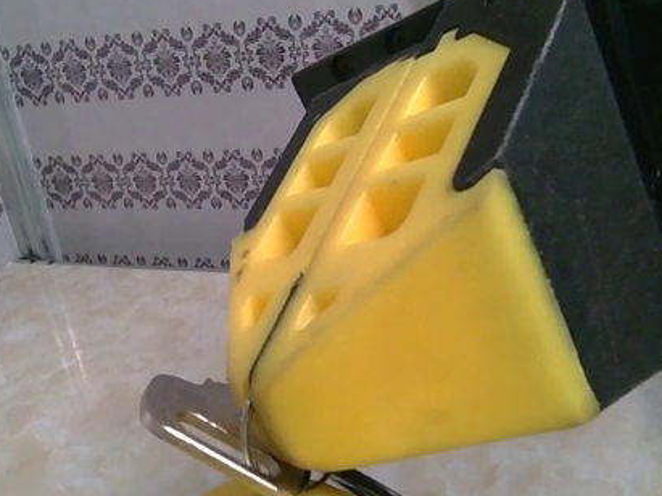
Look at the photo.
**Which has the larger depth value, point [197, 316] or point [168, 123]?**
point [168, 123]

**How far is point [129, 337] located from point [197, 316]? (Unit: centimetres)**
6.5 cm

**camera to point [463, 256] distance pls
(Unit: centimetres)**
7.1 cm

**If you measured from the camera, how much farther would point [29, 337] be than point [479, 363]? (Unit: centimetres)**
49.6 cm

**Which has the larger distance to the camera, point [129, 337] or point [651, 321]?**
point [129, 337]

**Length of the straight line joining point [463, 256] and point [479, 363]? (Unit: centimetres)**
1.3 cm

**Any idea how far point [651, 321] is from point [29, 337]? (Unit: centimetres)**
58.5 cm

